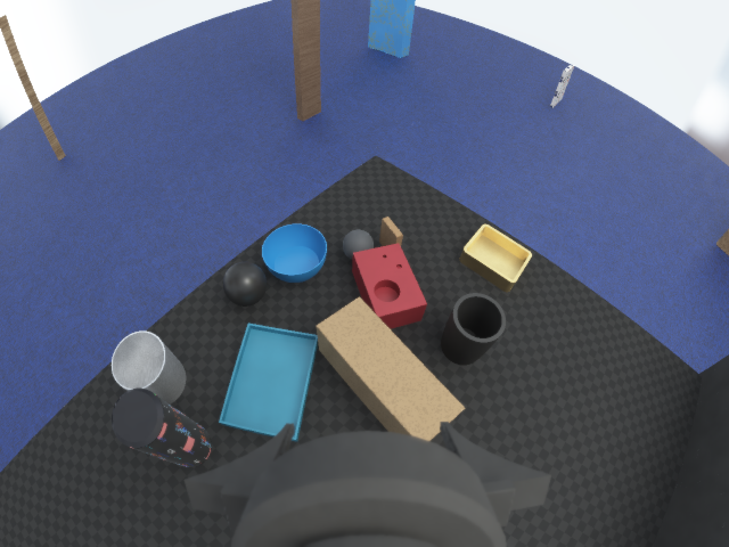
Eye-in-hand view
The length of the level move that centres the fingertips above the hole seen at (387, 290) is 21.0 centimetres.
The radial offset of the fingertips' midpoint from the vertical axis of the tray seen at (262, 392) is 14.1 centimetres.
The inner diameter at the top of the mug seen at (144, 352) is 6.8 centimetres.
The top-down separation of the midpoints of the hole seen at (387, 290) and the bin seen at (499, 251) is 18.7 centimetres.
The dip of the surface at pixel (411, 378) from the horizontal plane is 0 degrees.
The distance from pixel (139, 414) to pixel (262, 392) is 16.6 centimetres.
